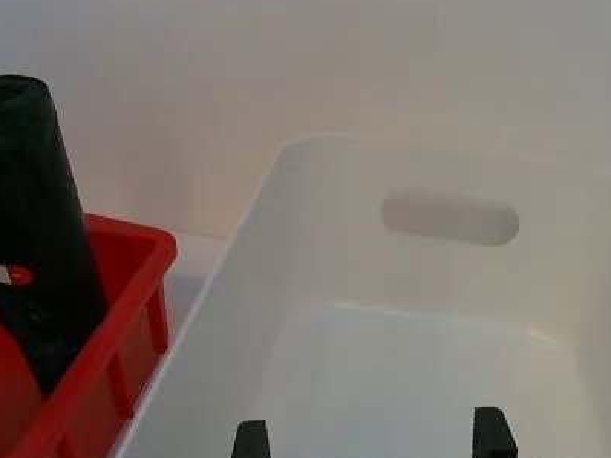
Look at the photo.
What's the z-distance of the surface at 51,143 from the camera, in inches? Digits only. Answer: 9.6
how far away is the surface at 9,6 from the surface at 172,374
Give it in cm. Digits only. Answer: 29.3
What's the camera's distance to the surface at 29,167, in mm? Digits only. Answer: 239
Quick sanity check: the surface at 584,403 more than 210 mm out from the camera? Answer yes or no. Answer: yes
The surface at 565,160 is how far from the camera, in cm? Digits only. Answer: 35.0
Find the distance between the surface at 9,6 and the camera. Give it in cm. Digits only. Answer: 38.1
